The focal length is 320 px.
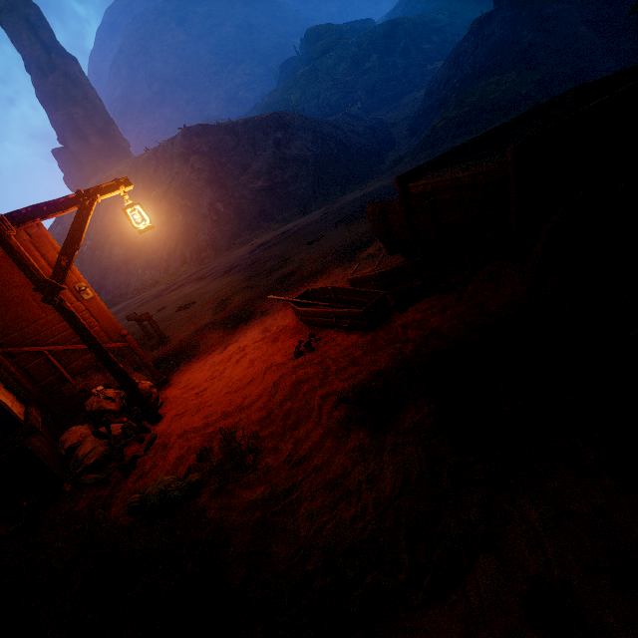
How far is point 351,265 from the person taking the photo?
730 cm

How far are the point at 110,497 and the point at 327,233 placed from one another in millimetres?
11019

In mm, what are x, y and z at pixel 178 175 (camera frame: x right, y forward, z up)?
(-14873, 33875, 15191)

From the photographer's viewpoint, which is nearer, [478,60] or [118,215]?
[478,60]

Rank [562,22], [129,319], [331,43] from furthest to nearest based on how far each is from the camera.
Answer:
[331,43] → [562,22] → [129,319]

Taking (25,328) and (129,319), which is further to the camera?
(129,319)

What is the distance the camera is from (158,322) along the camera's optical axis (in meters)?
11.6

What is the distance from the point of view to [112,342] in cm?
537

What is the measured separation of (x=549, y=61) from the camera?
20.1 meters

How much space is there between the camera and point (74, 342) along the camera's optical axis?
503cm

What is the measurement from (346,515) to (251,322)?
5.13 meters

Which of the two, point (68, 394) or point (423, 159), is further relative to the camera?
point (423, 159)

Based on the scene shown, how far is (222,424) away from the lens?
3.77 m

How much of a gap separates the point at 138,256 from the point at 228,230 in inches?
502

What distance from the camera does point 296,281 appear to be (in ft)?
27.0

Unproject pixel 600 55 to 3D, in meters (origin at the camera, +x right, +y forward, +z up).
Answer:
(16.33, 18.50, 15.29)

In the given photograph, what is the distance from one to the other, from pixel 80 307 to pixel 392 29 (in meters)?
70.3

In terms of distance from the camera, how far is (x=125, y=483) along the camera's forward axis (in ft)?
11.8

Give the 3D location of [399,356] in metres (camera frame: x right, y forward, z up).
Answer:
(0.87, 3.46, -0.41)

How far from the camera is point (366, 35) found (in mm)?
55031

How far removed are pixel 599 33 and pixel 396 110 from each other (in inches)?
1165

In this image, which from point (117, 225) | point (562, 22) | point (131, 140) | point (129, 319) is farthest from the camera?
point (131, 140)

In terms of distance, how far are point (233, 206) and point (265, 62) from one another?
240ft
